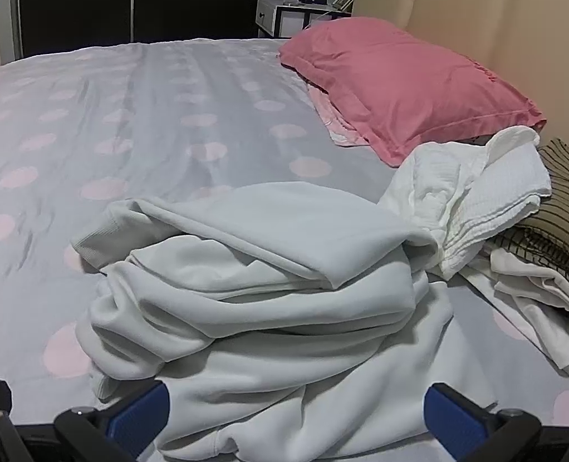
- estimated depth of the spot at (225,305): 304 mm
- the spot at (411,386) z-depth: 328 mm
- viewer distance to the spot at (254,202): 417 mm
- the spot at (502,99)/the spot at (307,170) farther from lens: the spot at (502,99)
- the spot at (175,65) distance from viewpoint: 1168 mm
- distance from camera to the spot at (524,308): 428 mm
